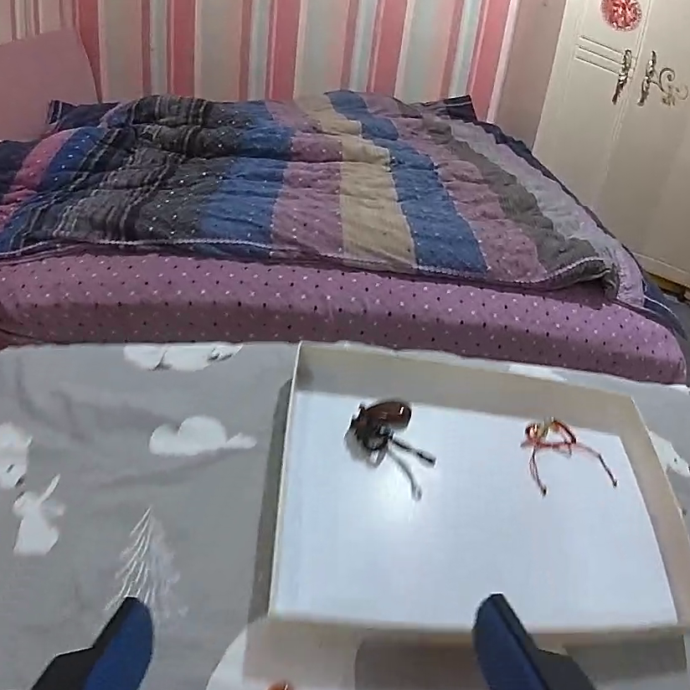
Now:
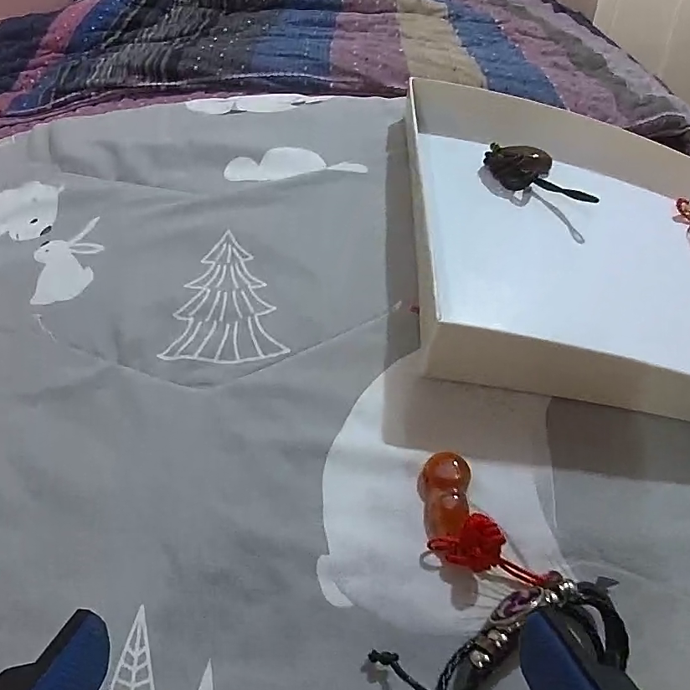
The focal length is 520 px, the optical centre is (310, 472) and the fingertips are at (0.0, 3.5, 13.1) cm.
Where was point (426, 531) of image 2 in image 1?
out of view
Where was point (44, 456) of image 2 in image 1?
[34, 671]
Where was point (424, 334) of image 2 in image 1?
[270, 607]
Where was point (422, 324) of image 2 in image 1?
[272, 595]
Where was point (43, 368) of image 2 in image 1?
[27, 607]
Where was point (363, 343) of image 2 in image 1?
[235, 607]
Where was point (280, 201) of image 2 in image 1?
[188, 480]
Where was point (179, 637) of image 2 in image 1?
out of view
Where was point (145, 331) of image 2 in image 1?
[95, 590]
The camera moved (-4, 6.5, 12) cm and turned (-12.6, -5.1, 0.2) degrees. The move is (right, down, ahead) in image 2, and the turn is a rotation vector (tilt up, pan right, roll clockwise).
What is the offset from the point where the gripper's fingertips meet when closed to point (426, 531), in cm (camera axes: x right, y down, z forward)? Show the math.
Match in image 1: out of view, so can't triangulate
Depth ≈ 17.3 cm
Right of the camera = (x − centre x) × depth ÷ focal length = (426 − 310) × 17.3 ÷ 520 = 3.9 cm
Down from the camera = (y − centre y) × depth ÷ focal length = (531 − 472) × 17.3 ÷ 520 = 2.0 cm
From the fingertips = (right, down, depth) − fingertips = (3.9, 2.0, 17.3) − (0.0, 3.5, 13.1) = (3.9, -1.5, 4.2) cm
Between the fingers? no
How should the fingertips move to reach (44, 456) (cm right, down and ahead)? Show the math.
Match in image 1: (34, 671)
Lens distortion: too large to triangulate
Depth ≈ 18.3 cm
Right of the camera ≈ -10.3 cm
Down from the camera ≈ -0.6 cm
From the fingertips = (right, down, depth) − fingertips = (-10.3, -0.6, 18.3) − (0.0, 3.5, 13.1) = (-10.3, -4.1, 5.2) cm
Between the fingers? no
